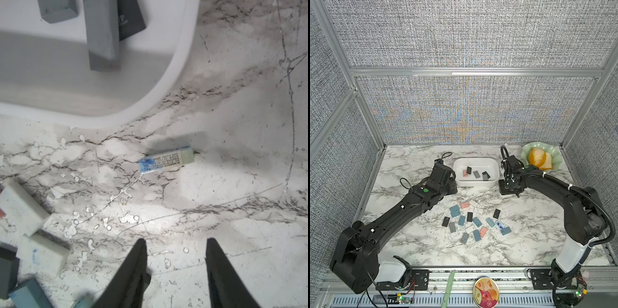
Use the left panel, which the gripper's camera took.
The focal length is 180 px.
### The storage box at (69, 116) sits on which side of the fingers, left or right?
Left

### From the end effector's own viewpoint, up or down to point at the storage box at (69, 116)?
Up

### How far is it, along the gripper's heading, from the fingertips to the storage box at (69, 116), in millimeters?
Around 21 mm

